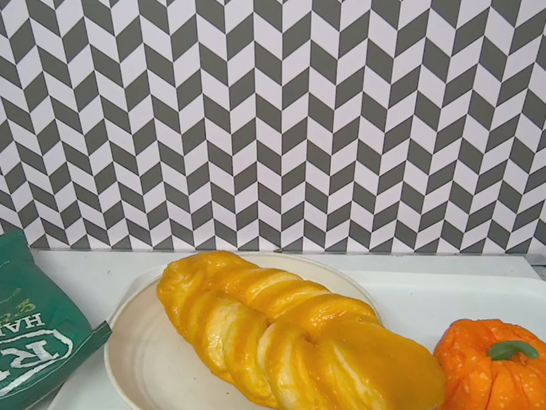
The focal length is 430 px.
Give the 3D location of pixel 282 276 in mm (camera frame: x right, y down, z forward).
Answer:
(7, 50, 308)

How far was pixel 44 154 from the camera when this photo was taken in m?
0.432

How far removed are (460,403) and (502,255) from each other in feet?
0.877

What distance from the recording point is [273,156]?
426 millimetres

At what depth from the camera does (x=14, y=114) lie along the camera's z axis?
41.9cm

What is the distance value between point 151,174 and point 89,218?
87 mm

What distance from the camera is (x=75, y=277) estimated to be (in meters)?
0.418

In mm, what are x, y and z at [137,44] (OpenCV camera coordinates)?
(-117, -125, 395)

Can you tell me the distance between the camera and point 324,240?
45.2 cm

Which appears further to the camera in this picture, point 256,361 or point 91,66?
point 91,66

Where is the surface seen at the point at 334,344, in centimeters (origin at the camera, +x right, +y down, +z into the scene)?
(3.2, 6.8, 21.8)

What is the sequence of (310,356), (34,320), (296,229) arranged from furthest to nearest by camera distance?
(296,229), (34,320), (310,356)

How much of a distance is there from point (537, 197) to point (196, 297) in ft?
1.126

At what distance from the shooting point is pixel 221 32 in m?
0.391

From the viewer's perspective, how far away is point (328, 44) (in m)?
0.393

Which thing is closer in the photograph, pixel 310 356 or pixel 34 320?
pixel 310 356

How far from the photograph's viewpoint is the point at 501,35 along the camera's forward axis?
1.284 ft

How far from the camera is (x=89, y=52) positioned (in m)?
0.398

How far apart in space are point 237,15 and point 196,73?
5.5 cm

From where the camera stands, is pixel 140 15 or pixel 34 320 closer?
pixel 34 320

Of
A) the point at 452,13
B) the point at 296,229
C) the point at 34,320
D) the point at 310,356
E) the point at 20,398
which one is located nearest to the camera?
the point at 310,356

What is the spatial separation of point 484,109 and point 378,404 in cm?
30.6

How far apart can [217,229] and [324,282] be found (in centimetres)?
13.1
